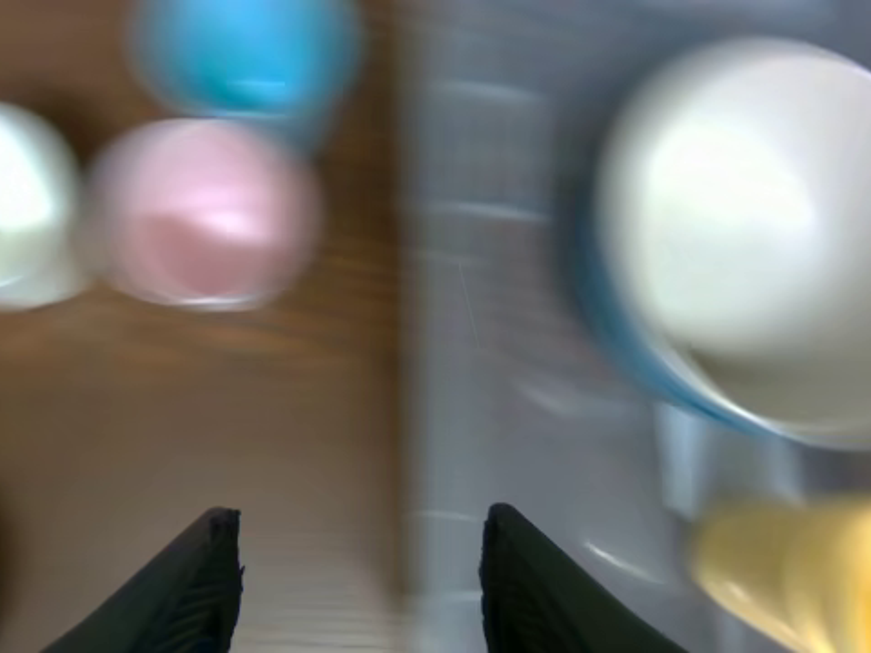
I need to move sideways to line up with the pink cup, and the move is 2 inches left.
Depth-wise, along the approach, the pink cup lies in front of the fingers by 7 inches.
